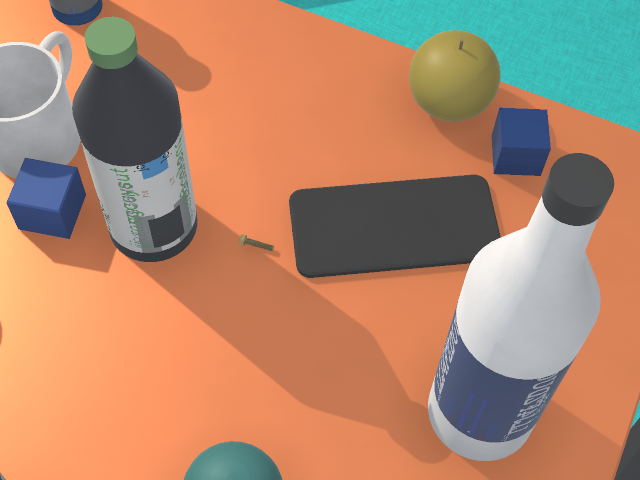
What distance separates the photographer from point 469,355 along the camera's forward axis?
0.605m

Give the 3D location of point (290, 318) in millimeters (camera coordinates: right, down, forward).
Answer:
(-22, 59, 776)

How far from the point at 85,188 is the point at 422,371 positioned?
0.304 metres

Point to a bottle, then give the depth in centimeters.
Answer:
[134,146], 66.5 centimeters

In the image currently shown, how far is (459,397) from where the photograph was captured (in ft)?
2.151

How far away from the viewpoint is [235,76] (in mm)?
888

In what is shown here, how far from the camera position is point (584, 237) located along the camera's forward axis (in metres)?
0.504

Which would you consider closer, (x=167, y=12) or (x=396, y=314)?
(x=396, y=314)

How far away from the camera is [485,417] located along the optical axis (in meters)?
0.655

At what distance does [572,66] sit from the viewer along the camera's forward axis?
1.769 meters

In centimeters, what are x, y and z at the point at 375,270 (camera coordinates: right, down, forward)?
(4.2, 2.3, 79.3)

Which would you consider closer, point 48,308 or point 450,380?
point 450,380

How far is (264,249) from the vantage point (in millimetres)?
805

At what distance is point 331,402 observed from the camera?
29.29 inches

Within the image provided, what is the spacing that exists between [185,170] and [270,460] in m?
0.211

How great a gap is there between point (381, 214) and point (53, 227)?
25.3 cm

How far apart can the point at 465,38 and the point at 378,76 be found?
3.70 inches

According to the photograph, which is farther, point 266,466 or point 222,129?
point 222,129

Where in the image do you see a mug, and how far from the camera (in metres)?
(28, 92), 0.851 metres
